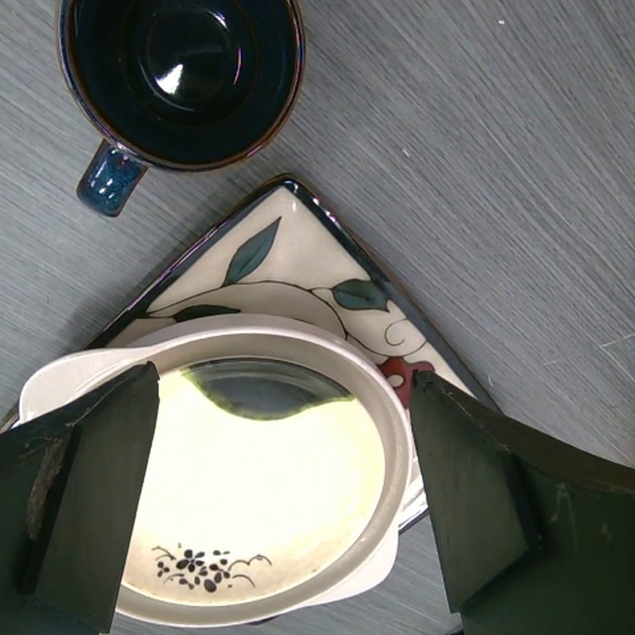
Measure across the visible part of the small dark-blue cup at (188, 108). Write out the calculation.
Physical size: about 5.6 cm
Edges: (82, 108), (290, 108)
Size in the image = 290 - 82 = 208 px
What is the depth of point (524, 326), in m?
0.286
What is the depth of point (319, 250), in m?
0.232
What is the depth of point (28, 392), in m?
0.209
